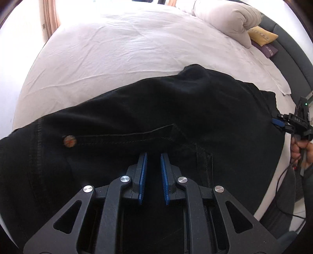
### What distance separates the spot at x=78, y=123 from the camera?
It's about 11.1 cm away.

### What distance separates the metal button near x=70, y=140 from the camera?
It's about 10.5 cm away.

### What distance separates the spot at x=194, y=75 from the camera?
It's about 17.9 cm away.

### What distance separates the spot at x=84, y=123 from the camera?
It's about 11.4 cm away.

